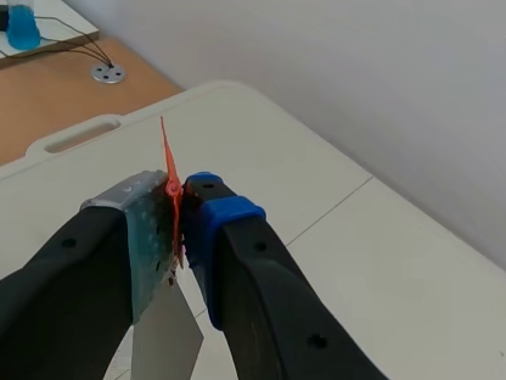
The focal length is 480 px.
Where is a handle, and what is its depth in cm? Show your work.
Position in the image: (94, 127)
Opposite edges: (26, 155), (122, 116)
Size in pixels = √((122 - 26)² + (155 - 116)²) = 104 px
Real size ≈ 13.1 cm
Depth = focal length × real size / size in pixels = 480 × 13.1 / 104 = 60.5 cm
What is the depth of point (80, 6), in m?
1.19
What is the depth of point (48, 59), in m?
1.04
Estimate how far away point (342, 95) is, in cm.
76.9
